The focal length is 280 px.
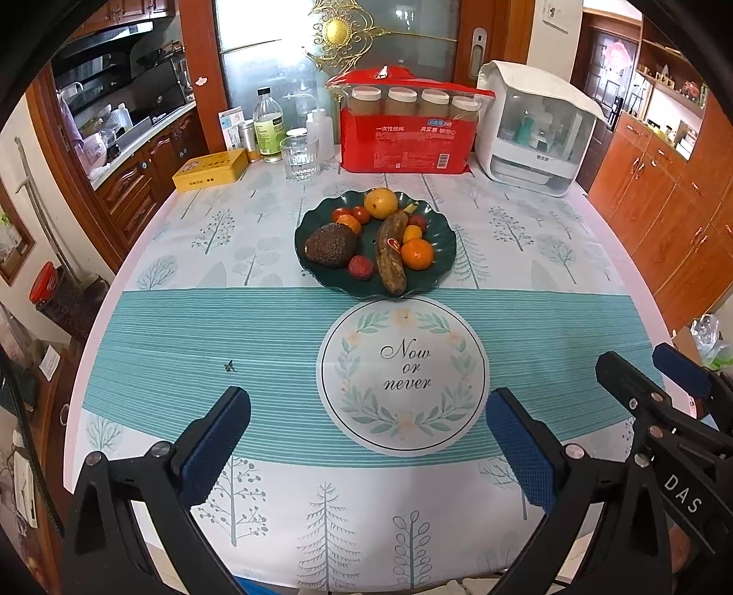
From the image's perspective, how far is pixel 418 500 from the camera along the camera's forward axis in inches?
9.13

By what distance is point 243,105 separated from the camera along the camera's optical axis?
0.56m

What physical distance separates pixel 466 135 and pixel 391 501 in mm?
629

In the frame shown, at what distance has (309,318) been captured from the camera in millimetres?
352

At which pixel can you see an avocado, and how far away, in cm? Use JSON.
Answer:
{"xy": [330, 245], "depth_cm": 35.3}

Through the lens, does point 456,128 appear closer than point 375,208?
No

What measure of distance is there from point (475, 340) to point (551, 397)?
0.13 m

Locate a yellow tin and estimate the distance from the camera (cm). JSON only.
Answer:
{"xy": [210, 169], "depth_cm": 52.2}

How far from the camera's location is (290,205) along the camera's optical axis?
0.49 m

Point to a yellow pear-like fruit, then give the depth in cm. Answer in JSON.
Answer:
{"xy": [381, 203], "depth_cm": 42.2}

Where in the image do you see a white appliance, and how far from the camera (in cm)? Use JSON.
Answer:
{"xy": [536, 132], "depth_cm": 44.1}

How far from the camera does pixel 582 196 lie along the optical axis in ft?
1.92

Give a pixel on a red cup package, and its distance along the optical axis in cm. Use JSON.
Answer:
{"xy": [407, 123], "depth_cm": 45.0}

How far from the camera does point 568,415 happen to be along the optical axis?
0.27m

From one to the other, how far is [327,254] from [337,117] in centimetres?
51.7

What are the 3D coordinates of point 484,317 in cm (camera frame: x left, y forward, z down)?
(-16.1, 35.5, 1.0)

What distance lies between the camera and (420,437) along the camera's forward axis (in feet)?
0.89

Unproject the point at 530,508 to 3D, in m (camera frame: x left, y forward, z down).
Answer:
(-0.184, 0.213, 0.220)

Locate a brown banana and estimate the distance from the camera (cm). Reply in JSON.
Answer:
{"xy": [391, 254], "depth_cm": 36.2}

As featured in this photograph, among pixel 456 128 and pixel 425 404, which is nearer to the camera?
pixel 425 404

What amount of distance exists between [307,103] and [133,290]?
1.934ft

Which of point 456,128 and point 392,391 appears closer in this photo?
point 392,391

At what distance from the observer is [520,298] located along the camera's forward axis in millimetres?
374
